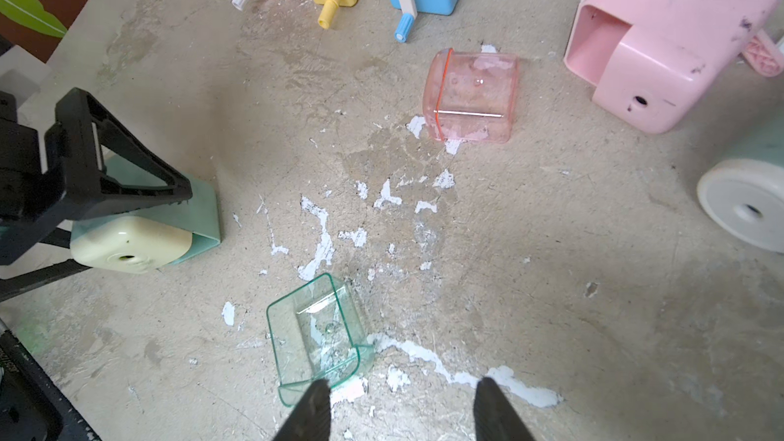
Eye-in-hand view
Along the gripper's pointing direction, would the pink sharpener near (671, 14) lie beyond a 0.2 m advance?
No

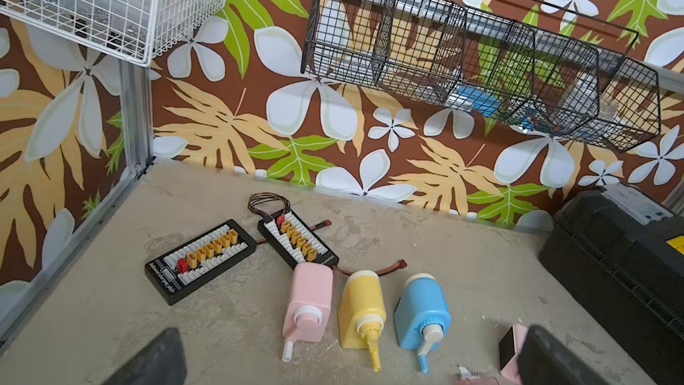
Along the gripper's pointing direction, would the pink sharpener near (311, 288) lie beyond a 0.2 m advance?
Yes

